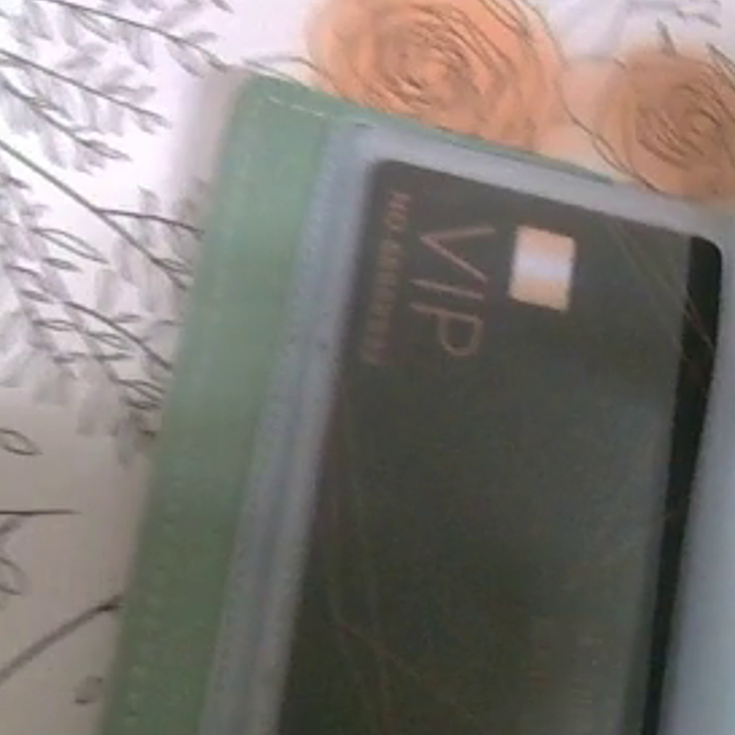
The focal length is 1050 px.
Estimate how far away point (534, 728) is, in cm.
13.5
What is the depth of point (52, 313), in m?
0.143
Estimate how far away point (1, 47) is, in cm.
15.1
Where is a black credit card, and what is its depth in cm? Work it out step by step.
Position in the image: (475, 655)
Edges: (320, 483), (672, 533)
Apparent size = √((672 - 320)² + (533 - 483)²) = 356 px
True size ≈ 4.8 cm
Depth = focal length × true size / apparent size = 1050 × 4.8 / 356 = 14.2 cm
